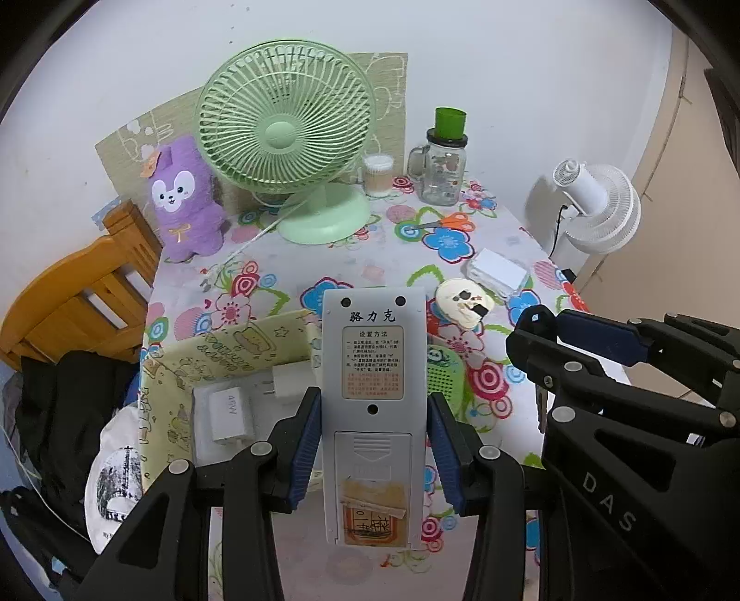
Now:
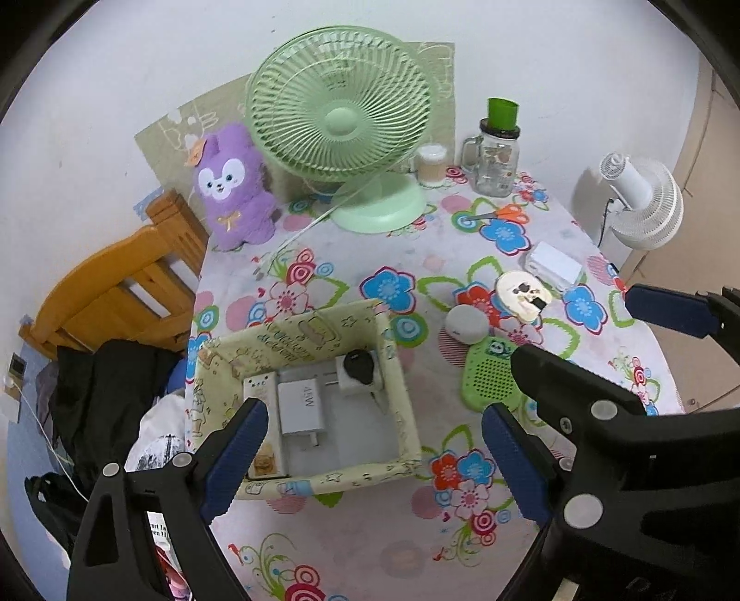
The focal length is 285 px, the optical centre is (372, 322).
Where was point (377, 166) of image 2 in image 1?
[318, 178]
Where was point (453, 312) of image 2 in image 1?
hidden
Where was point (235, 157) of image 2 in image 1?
[186, 169]
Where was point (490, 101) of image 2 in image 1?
[438, 110]
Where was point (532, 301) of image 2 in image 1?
[473, 308]
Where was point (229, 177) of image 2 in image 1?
[180, 189]
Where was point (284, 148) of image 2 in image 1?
[228, 161]
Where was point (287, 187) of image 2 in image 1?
[238, 198]
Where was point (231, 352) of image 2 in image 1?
[175, 363]
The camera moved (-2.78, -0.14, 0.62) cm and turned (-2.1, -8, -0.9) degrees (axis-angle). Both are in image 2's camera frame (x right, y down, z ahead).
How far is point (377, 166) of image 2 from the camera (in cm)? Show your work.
Match in image 1: (318, 178)
Lens distortion: too large to triangulate
Depth ≈ 32.5 cm
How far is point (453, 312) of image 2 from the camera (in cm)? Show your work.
Match in image 1: hidden, so can't triangulate
Depth ≈ 33.1 cm
